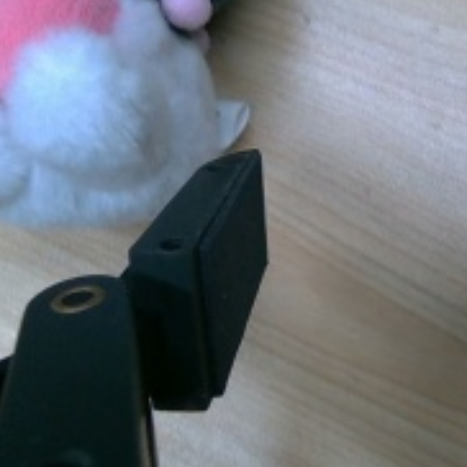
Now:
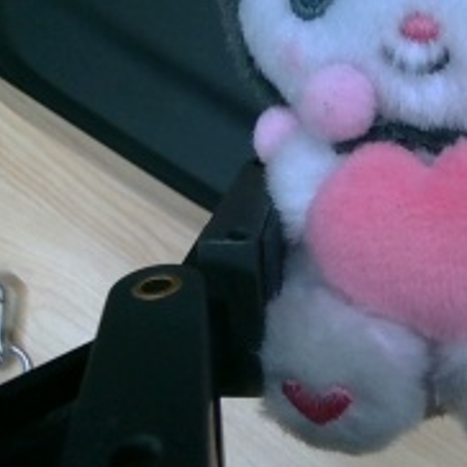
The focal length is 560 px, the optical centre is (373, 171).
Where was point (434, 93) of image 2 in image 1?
moved
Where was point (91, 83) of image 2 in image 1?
out of view
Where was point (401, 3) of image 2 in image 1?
moved
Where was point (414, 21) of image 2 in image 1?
moved
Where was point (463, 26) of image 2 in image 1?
moved
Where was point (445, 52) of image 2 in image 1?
moved
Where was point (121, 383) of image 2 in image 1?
on the gripper
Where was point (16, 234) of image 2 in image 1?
out of view
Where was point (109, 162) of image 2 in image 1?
out of view
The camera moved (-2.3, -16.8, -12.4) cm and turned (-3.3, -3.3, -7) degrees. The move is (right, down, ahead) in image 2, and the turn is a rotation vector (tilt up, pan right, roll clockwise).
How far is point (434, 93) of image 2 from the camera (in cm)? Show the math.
In image 1: it moved, so can't triangulate
Depth by eye ≈ 7.0 cm
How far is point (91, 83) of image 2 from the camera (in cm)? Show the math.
In image 1: out of view, so can't triangulate
Depth by eye ≈ 31.0 cm
